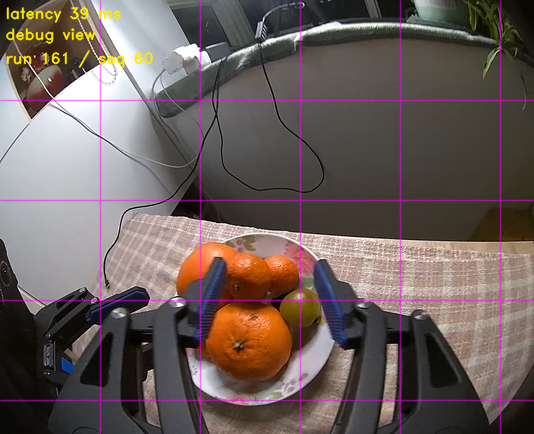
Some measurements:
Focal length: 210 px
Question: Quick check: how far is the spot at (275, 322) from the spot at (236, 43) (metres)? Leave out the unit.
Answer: 1.238

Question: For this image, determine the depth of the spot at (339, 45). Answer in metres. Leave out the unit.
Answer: 0.246

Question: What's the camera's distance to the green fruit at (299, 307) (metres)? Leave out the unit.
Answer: 0.146

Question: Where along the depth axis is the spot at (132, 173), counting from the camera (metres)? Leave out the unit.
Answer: 0.481

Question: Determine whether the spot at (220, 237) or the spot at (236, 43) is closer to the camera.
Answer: spot at (220, 237)

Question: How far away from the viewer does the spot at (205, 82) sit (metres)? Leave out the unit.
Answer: 0.383

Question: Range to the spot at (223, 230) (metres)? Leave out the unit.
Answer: 0.299

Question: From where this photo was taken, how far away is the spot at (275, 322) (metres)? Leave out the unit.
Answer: 0.140

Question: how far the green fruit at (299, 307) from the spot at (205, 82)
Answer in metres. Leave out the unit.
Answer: 0.465

